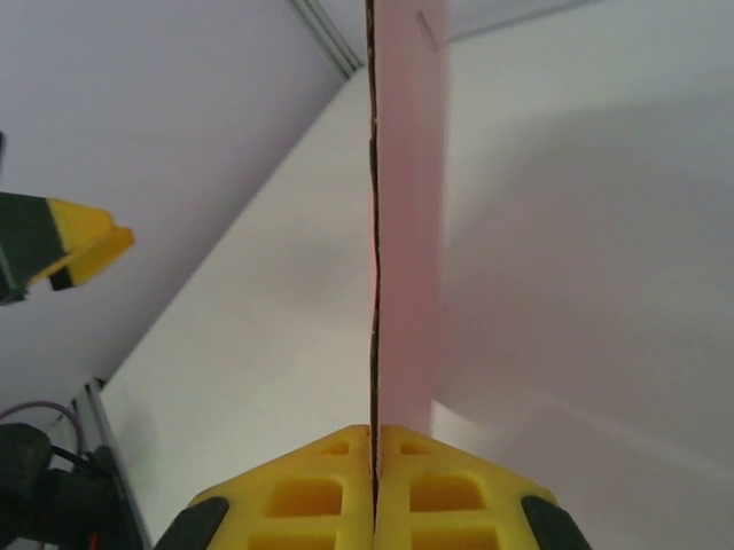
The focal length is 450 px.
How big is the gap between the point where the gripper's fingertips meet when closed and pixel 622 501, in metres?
0.181

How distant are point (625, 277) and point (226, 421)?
36.5cm

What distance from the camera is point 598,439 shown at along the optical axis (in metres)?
0.231

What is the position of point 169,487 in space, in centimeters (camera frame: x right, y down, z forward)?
(-19.3, 20.6, 42.8)

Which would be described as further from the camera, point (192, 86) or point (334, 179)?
point (192, 86)

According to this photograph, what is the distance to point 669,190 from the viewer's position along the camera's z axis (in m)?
0.290

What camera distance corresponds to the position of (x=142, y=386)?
1.948 ft

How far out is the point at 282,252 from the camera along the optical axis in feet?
1.873

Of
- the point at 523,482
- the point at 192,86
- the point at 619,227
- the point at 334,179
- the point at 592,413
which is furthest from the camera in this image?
the point at 192,86

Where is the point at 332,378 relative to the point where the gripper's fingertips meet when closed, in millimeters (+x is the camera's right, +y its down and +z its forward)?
(-32, 53, 285)

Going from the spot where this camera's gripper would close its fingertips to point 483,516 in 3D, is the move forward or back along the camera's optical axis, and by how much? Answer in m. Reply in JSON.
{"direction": "back", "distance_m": 0.034}

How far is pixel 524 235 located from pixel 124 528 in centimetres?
44.9

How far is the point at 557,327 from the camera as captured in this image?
0.926 feet

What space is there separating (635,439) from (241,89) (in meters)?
0.783

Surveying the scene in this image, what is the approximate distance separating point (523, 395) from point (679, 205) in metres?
0.156

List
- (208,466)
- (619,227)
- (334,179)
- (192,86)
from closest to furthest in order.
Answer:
(619,227)
(208,466)
(334,179)
(192,86)

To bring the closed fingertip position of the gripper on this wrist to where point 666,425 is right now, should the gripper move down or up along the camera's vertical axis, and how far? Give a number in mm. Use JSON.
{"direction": "down", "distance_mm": 38}

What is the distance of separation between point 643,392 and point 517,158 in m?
0.238

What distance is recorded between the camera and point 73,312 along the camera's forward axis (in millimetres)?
690

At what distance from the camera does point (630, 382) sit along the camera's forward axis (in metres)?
0.238

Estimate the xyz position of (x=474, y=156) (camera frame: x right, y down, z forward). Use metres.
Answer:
(0.104, -0.117, 0.443)

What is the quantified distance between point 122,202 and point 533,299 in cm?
65.6

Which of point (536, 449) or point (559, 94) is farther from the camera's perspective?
point (559, 94)

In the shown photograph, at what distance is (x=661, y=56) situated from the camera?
36.7 centimetres

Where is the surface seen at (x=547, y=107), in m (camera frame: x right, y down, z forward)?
(0.168, -0.157, 0.418)

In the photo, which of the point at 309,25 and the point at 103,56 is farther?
the point at 309,25

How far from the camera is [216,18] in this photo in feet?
2.430
